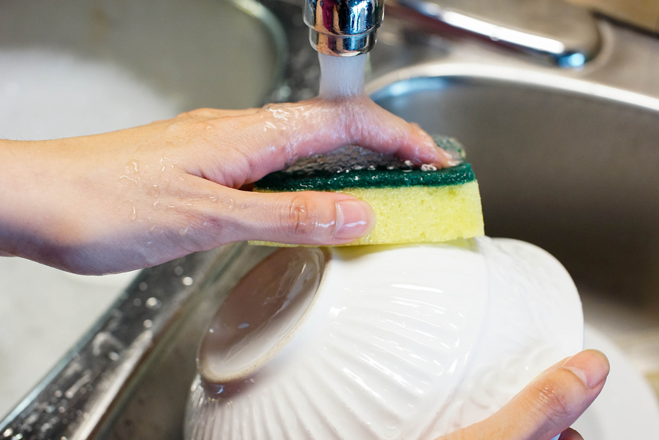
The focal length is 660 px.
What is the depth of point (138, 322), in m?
0.392
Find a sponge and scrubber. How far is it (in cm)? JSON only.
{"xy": [392, 194], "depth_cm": 31.4}
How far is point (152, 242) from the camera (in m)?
0.307
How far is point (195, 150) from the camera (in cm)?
31.4
